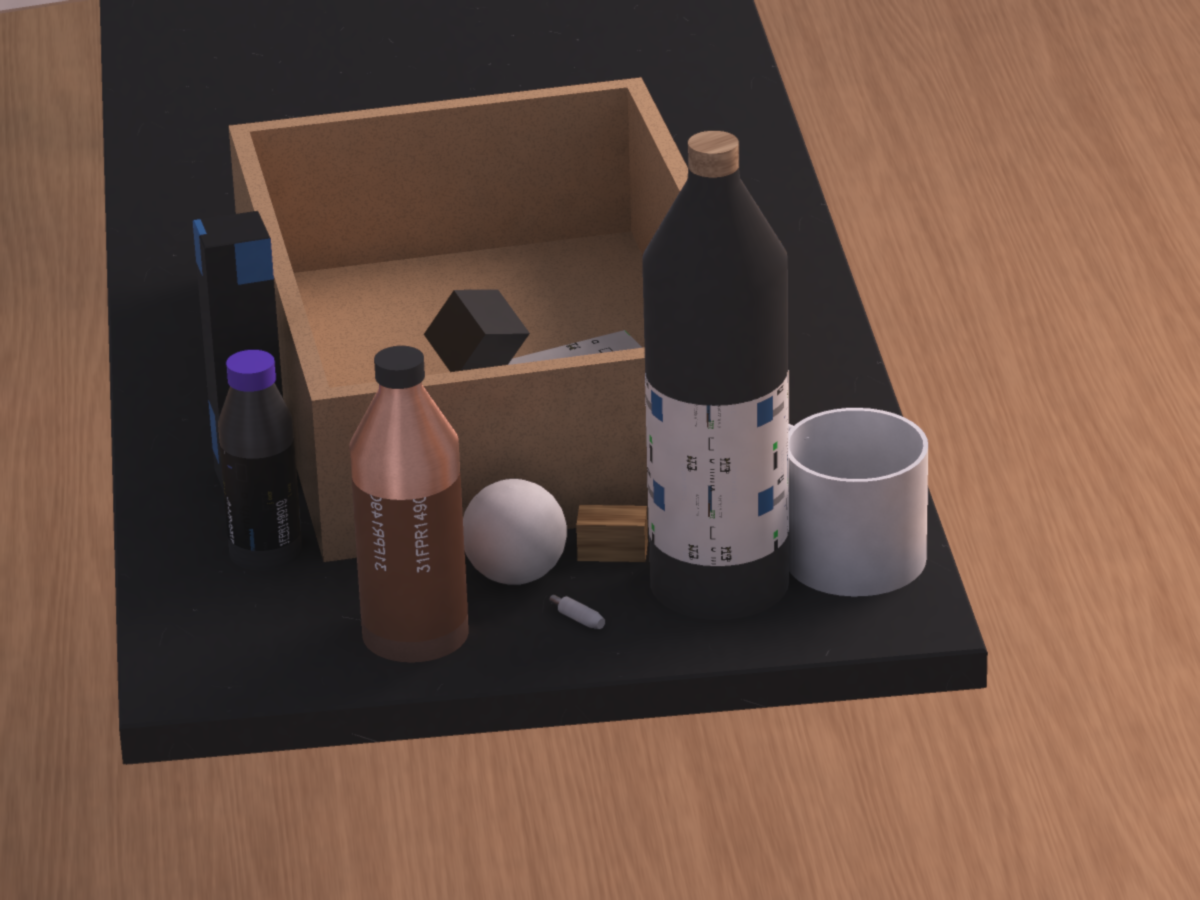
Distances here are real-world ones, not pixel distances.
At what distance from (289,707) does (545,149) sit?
61.3 cm

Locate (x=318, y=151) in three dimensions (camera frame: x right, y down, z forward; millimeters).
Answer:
(-201, -213, 2899)

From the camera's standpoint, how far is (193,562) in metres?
2.617

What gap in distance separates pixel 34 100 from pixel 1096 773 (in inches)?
72.81

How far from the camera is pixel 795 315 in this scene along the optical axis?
287.6 cm

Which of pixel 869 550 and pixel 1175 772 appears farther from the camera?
pixel 1175 772

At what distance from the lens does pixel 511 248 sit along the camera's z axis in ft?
9.735

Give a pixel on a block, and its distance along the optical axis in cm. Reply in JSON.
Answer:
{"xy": [476, 331], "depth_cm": 271.4}

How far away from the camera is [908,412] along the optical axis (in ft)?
14.000

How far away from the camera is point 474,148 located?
2924 millimetres

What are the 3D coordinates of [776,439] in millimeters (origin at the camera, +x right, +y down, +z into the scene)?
(108, -6, 2497)

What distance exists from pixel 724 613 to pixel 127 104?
878 millimetres

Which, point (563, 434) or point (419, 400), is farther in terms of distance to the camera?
point (563, 434)

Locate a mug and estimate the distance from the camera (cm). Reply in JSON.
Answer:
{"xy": [857, 501], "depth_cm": 252.6}

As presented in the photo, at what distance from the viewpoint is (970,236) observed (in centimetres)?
459.9

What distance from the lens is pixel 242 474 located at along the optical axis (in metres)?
2.571

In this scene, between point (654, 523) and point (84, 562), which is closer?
point (654, 523)

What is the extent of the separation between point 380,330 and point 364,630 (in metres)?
0.395

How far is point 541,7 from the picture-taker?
10.930 ft
